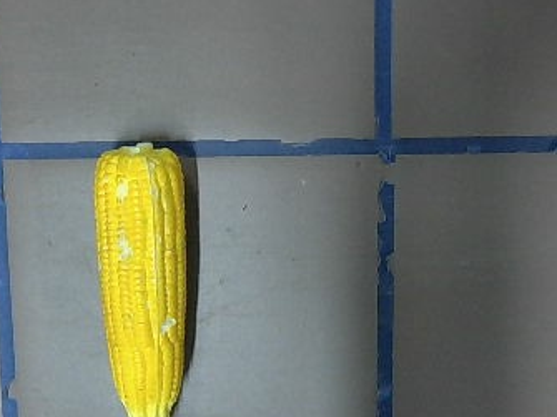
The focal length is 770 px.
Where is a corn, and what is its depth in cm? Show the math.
Pixel: (140, 215)
Opposite edges: (101, 297), (184, 295)
Span in the image = sqrt((184 - 101)^2 + (297 - 295)^2) = 83 px
Actual span ≈ 4.8 cm
Distance = focal length * actual span / span in the image = 770 * 4.8 / 83 = 44.5 cm
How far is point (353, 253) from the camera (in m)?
0.475
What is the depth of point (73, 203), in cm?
47.6
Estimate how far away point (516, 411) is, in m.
0.487
